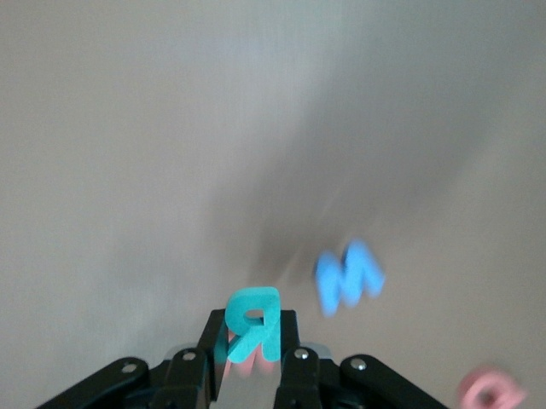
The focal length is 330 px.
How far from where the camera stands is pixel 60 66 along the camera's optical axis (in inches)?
7.14

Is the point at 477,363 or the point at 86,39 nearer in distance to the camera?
the point at 86,39

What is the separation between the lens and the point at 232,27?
0.184 meters

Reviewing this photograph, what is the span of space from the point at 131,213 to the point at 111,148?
0.127 feet

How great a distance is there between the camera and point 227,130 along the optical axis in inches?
7.49

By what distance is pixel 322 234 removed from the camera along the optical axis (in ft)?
0.655

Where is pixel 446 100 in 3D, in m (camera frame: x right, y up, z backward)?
(0.103, 0.063, -0.196)

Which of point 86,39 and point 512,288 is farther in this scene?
point 512,288

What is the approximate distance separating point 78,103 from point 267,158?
11.0cm

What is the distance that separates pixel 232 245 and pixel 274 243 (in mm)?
25

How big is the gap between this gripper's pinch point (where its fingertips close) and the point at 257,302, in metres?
0.023

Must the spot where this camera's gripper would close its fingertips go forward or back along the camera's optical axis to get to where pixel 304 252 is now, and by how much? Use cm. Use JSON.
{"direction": "forward", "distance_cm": 3.6}

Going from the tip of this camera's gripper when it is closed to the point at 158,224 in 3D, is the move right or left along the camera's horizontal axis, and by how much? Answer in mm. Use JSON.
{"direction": "left", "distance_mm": 58}

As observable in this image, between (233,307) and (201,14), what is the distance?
0.158 meters

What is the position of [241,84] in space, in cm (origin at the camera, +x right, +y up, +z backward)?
(-1.9, 6.9, -18.8)

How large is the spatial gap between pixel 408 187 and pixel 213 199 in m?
0.117

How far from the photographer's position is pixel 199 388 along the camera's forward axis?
3.69 inches

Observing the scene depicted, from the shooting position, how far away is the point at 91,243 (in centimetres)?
19.2

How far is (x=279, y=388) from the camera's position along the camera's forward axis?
0.299 feet

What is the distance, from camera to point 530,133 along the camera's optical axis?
0.660 ft

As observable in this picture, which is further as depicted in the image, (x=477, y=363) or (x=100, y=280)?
(x=477, y=363)

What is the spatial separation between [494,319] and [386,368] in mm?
152

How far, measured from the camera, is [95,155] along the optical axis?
0.615ft

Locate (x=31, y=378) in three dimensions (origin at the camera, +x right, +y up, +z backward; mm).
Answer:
(-148, -105, -198)

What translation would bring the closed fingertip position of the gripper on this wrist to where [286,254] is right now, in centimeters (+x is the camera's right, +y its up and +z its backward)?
(1.8, 3.0, -3.6)
